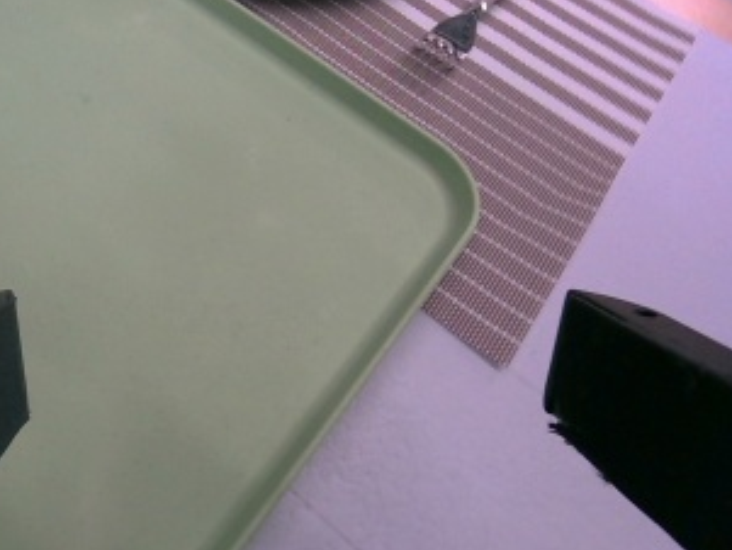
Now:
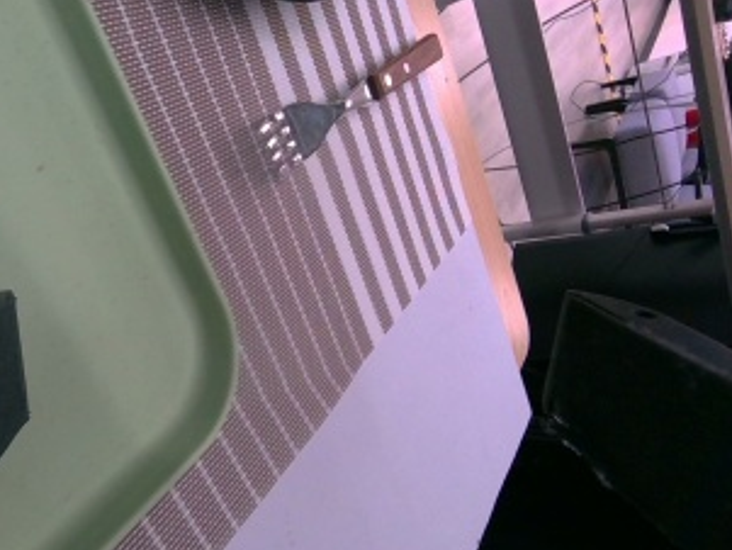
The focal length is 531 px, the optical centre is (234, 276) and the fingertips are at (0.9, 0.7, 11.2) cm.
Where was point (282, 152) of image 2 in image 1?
[445, 57]
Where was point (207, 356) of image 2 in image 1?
[447, 186]
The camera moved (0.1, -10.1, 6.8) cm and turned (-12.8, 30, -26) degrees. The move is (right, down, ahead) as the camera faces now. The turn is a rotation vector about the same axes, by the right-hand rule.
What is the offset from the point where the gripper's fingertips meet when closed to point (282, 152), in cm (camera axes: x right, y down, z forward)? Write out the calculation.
Match in image 1: (445, 57)
Lens distortion: small
With the camera's turn undone = (445, 57) rotated by (12.8, -30, 26) degrees = (271, -4)
Disparity in y = -4 − 152 = -156 px
Pixels from centre = -4 − 276 = -280 px
Depth = (focal length × move down − pixels from centre × move ahead) / disparity = (531 × (-10.1) − (-280) × 6.8) / (-156) = (-5363.1 − (-1904)) / (-156) = -3459.1 / (-156) = 22.2 cm
Right of the camera = (x − centre x) × depth / focal length = (282 − 234) × 22.2 / 531 = 2.0 cm
Down from the camera = (y − centre y) × depth / focal length = (152 − 276) × 22.2 / 531 = -5.2 cm
Offset = (right, down, depth) − fingertips = (2.0, -5.2, 22.2) − (0.9, 0.7, 11.2) = (1.1, -5.9, 11.0) cm
Between the fingers? no
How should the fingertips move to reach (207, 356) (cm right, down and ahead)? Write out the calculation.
Match in image 1: (447, 186)
Lens distortion: small
With the camera's turn undone = (447, 186) rotated by (12.8, -30, 26) degrees = (213, 111)
Disparity in y = 111 − 356 = -245 px
Pixels from centre = 111 − 276 = -165 px
Depth = (focal length × move down − pixels from centre × move ahead) / disparity = (531 × (-10.1) − (-165) × 6.8) / (-245) = (-5363.1 − (-1122)) / (-245) = -4241.1 / (-245) = 17.3 cm
Right of the camera = (x − centre x) × depth / focal length = (207 − 234) × 17.3 / 531 = -0.9 cm
Down from the camera = (y − centre y) × depth / focal length = (356 − 276) × 17.3 / 531 = 2.6 cm
Offset = (right, down, depth) − fingertips = (-0.9, 2.6, 17.3) − (0.9, 0.7, 11.2) = (-1.8, 1.9, 6.1) cm
Between the fingers? no
